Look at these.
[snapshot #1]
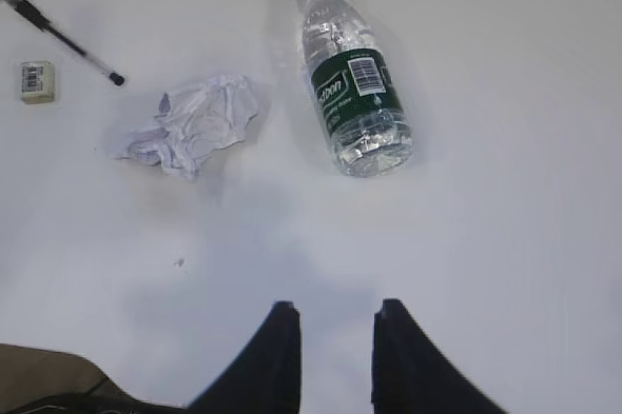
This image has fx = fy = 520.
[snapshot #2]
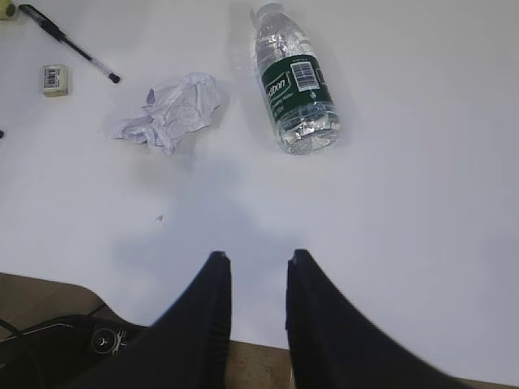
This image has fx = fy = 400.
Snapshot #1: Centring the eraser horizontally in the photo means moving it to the right.
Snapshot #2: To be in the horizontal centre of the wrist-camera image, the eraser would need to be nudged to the right.
